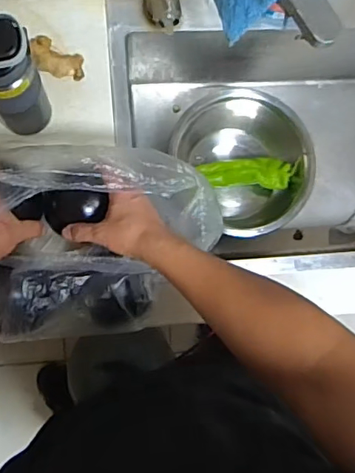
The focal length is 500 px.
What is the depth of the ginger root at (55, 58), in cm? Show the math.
Endpoints: (30, 46), (84, 75)
True size ≈ 8.9 cm
Size in pixels = √((84 − 30)² + (75 − 46)²) = 61 px
Depth = focal length × true size ÷ size in pixels = 500 × 8.9 ÷ 61 = 73.0 cm
